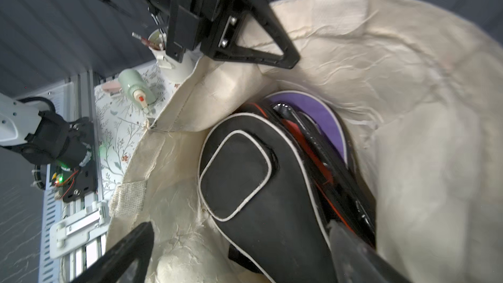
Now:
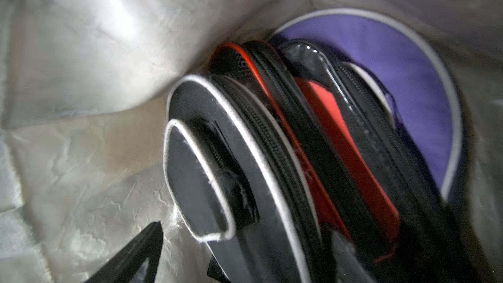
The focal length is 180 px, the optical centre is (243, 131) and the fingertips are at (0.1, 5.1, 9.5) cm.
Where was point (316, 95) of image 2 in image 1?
[290, 125]
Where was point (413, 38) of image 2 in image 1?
[320, 102]
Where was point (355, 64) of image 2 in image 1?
[302, 112]
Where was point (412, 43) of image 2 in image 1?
[320, 104]
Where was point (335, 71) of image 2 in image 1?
[296, 113]
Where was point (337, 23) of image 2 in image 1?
[292, 95]
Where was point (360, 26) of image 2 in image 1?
[301, 97]
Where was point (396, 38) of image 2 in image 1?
[314, 102]
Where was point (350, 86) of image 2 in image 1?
[303, 120]
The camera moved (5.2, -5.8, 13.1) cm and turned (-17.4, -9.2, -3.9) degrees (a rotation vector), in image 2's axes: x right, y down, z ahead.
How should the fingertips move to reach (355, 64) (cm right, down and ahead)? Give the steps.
Same point in image 1: (302, 112)
Lens distortion: small
Corrected for the turn = (302, 112) rotated by (17.4, 9.2, 3.9) degrees = (346, 55)
Shift in x = 346 - 355 = -9 px, too small to triangulate
Depth by eye ~ 11.3 cm
Right of the camera ~ 7.0 cm
Down from the camera ~ -3.9 cm
From the fingertips = (right, down, depth) - fingertips = (7.0, -3.9, 11.3) - (0.1, 5.1, 9.5) = (6.9, -9.0, 1.8) cm
Would the fingertips close on that exact spot? no
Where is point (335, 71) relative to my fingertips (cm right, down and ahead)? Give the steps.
Same point in image 1: (296, 113)
Lens distortion: small, but non-square pixels can throw off triangulation
Depth by eye ~ 10.9 cm
Right of the camera ~ 5.6 cm
Down from the camera ~ -3.4 cm
From the fingertips = (right, down, depth) - fingertips = (5.6, -3.4, 10.9) - (0.1, 5.1, 9.5) = (5.5, -8.5, 1.4) cm
Would the fingertips close on that exact spot? no
